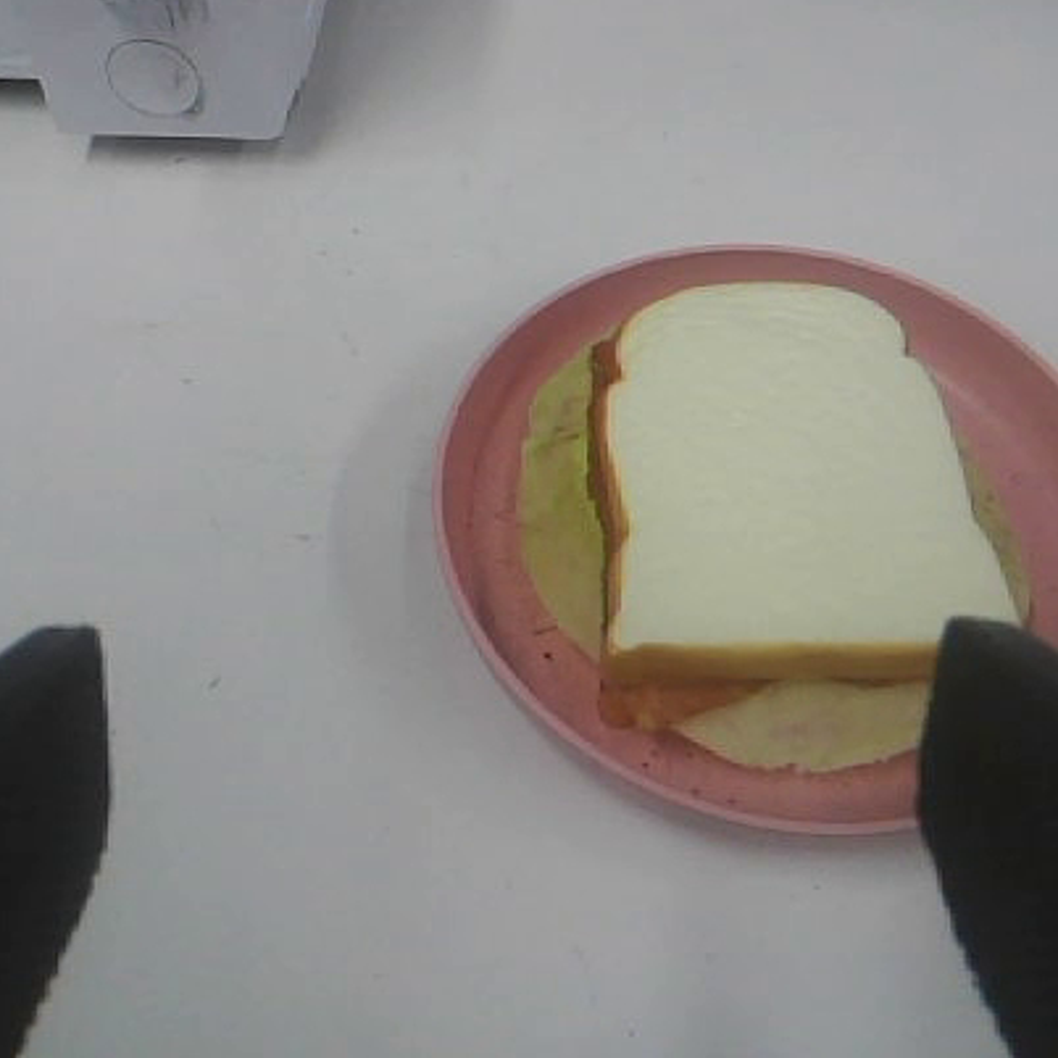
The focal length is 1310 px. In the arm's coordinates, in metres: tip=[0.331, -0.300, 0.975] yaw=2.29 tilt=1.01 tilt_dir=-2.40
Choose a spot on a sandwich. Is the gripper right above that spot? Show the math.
Sandwich: at (793, 482)
Where the gripper would land: below the image
Gap right in the image ≈ 0.080 m
Gap up in the image ≈ 0.153 m
Image right, in the arm's axes = (cos(yaw), sin(yaw)) = (cos(2.29), sin(2.29)) = (-0.659, 0.752)
Image up, in the arm's axes = (-sin(yaw), cos(yaw)) = (-0.752, -0.659)
Move = gap right × image right + gap up × image up = 0.080 × (-0.659, 0.752) + 0.153 × (-0.752, -0.659) = (-0.168, -0.041) m
Goal = tip + move = (0.331, -0.300) + (-0.168, -0.041) = (0.163, -0.341) m
Length of the move = √((-0.168)² + (-0.041)²) = 0.173 m
Lined up (within 0.02 m)? 0.173 ≥ 0.02, so no
